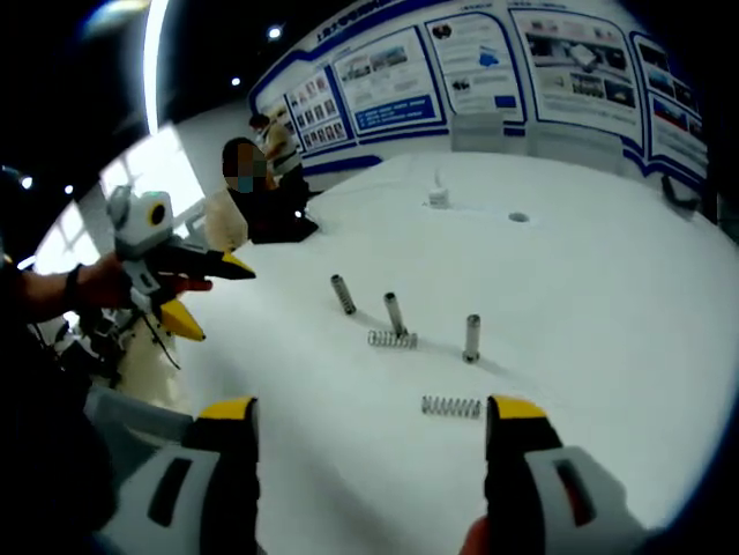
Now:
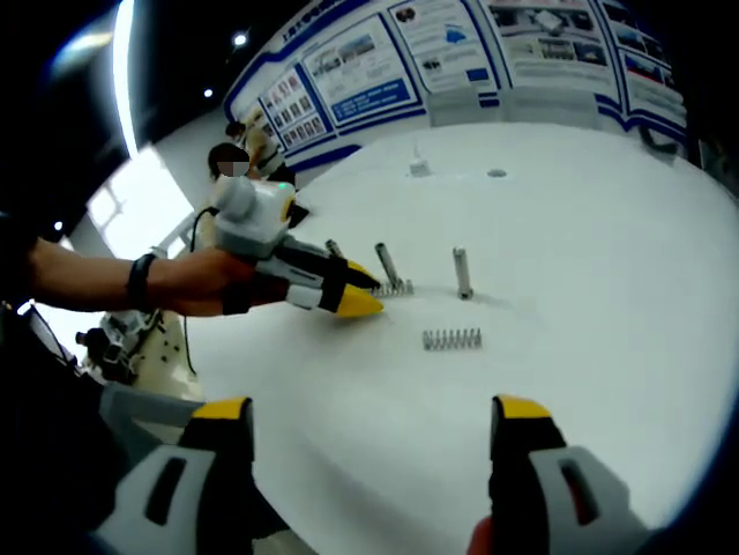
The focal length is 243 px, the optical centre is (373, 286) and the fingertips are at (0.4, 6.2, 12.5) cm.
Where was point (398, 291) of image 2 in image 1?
[402, 343]
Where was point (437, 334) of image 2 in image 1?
[435, 400]
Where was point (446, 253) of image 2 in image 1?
[457, 309]
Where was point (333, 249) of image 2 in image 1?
[339, 285]
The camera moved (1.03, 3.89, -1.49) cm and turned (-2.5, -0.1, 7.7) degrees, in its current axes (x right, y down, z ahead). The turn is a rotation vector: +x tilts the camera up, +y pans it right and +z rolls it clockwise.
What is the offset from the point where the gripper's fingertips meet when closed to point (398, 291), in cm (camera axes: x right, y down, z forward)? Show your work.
In image 1: (402, 343)
Lens distortion: small
Corrected for the turn = (402, 343) rotated by (2.5, 0.1, -7.7) degrees = (409, 328)
Disparity in y = 328 − 291 = 37 px
Pixels from centre = 328 − 286 = 42 px
Depth = (focal length × move down − pixels from centre × move ahead) / disparity = (243 × 3.89 − 42 × (-1.49)) / 37 = (945.27 − (-62.58)) / 37 = 1007.85 / 37 = 27.2 cm
Right of the camera = (x − centre x) × depth / focal length = (398 − 373) × 27.2 / 243 = 2.8 cm
Down from the camera = (y − centre y) × depth / focal length = (291 − 286) × 27.2 / 243 = 0.6 cm
Offset = (right, down, depth) − fingertips = (2.8, 0.6, 27.2) − (0.4, 6.2, 12.5) = (2.4, -5.6, 14.7) cm
If I closed now, would that point be between the fingertips? no
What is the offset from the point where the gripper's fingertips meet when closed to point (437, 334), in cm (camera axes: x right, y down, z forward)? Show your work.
In image 1: (435, 400)
Lens distortion: too large to triangulate
Estimated depth ≈ 20.8 cm
Right of the camera ≈ 5.7 cm
Down from the camera ≈ 4.3 cm
Offset = (right, down, depth) − fingertips = (5.7, 4.3, 20.8) − (0.4, 6.2, 12.5) = (5.3, -1.9, 8.3) cm
If I closed now, would that point be between the fingertips? no
